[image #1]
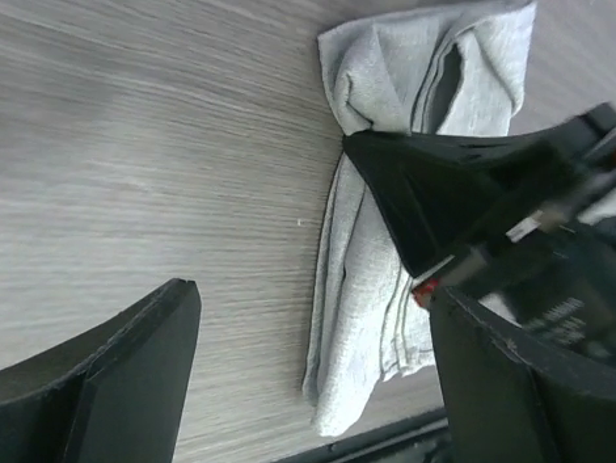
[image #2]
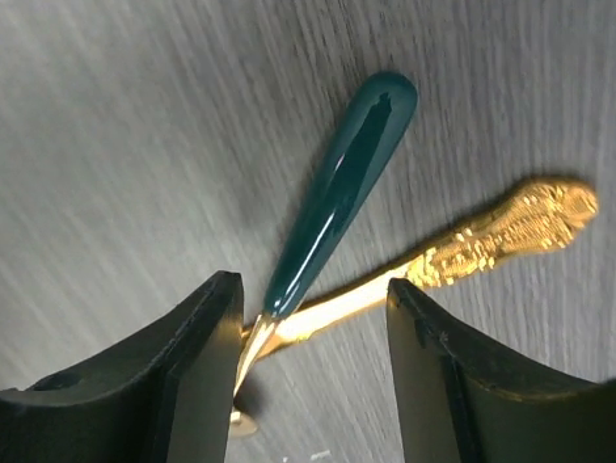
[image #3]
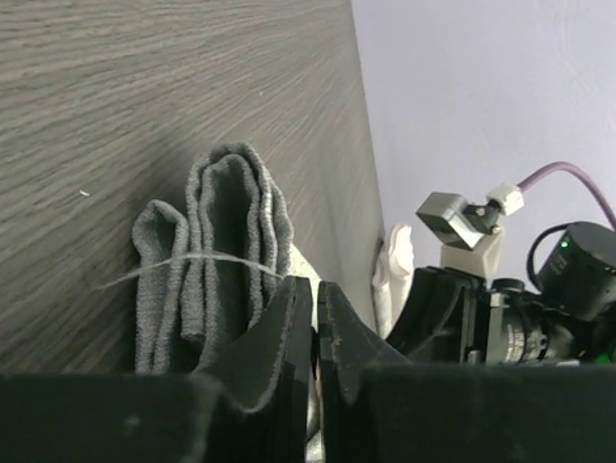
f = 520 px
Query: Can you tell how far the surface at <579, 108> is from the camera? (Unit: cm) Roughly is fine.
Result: 67
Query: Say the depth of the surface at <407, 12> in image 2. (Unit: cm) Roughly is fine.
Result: 12
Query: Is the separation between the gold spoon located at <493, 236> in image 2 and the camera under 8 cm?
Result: no
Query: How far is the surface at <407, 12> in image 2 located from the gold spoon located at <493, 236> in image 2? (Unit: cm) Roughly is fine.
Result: 7
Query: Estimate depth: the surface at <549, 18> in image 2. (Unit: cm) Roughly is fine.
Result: 12
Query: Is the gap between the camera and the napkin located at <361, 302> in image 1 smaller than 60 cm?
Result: yes
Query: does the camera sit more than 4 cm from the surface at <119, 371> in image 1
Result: yes
